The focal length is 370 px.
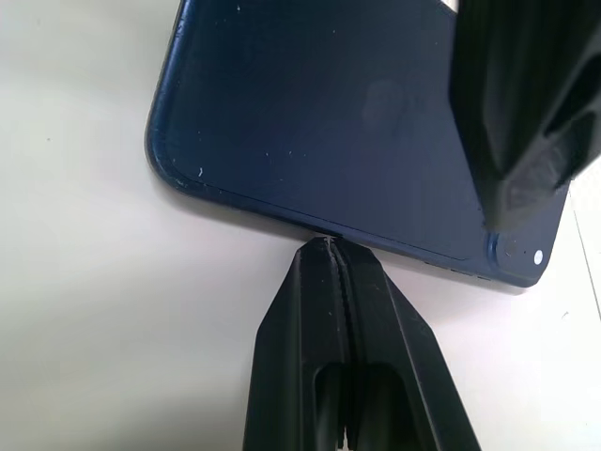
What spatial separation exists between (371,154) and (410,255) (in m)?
0.033

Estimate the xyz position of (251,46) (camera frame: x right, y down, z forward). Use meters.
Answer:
(-0.011, -0.044, 0.090)

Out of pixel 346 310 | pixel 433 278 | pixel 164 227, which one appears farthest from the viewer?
pixel 433 278

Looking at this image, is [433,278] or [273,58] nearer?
[273,58]

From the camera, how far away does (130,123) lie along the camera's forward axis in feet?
0.305

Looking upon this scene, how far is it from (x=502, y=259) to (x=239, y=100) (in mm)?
110

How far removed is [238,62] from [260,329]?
0.062m

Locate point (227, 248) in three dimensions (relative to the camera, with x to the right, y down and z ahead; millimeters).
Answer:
(-18, 6, 98)

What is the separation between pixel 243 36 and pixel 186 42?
1.4 cm

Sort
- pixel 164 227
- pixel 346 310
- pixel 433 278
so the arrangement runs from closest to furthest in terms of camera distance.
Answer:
pixel 346 310 → pixel 164 227 → pixel 433 278

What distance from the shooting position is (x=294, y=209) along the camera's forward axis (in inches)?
3.63

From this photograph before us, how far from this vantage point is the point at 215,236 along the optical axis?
0.319ft

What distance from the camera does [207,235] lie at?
0.096 meters

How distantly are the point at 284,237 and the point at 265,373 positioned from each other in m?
0.053

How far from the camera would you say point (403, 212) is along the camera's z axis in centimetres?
10.8

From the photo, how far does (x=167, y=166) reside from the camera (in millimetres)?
82

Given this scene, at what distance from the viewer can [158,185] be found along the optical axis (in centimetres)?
9.3

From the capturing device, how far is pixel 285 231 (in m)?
0.107

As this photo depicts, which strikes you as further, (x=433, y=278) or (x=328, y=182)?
(x=433, y=278)

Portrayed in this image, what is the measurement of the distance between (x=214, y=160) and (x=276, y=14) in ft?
0.139

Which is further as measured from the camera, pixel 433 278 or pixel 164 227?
pixel 433 278

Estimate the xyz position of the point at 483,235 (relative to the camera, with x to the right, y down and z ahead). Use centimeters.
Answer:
(6.4, 0.3, 12.5)

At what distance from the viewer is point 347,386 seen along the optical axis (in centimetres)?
5.9
